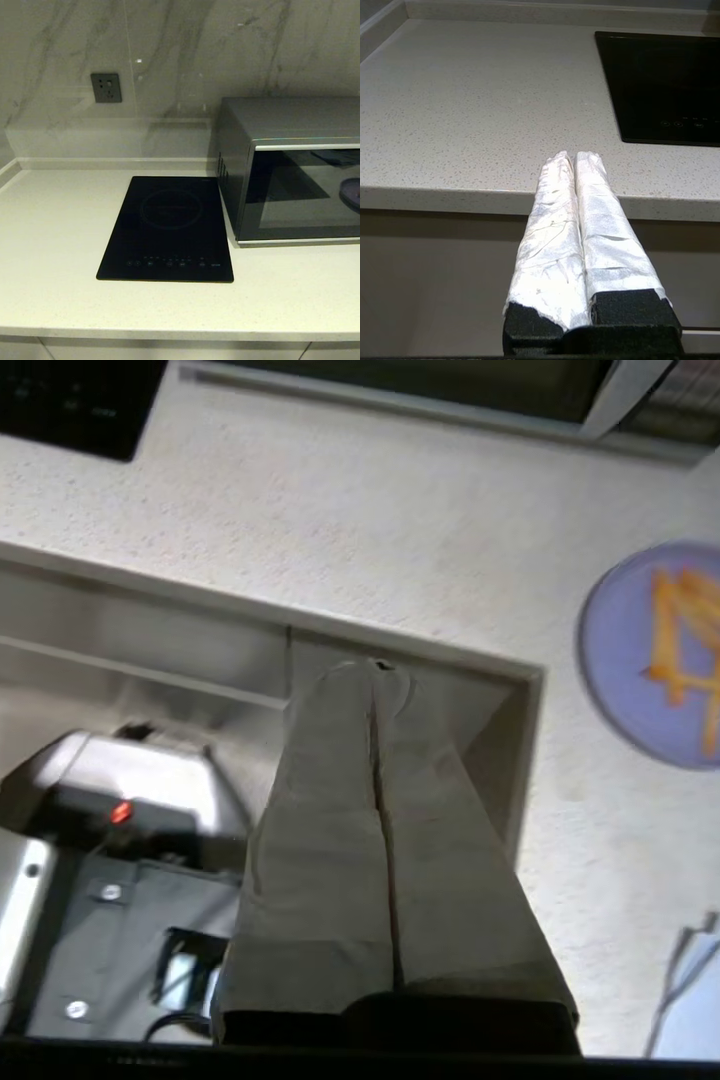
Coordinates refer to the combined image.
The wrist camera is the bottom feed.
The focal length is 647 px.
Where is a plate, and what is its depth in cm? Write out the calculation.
Pixel: (698, 655)
Edge pixels: (690, 543), (705, 769)
Size in pixels = sqrt((705 - 690)^2 + (769 - 543)^2) = 226 px
True size ≈ 20.3 cm
Depth = focal length * true size / size in pixels = 647 * 20.3 / 226 = 58.1 cm
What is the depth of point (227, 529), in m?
0.567
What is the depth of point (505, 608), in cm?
56.1
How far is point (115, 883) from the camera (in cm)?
51.6
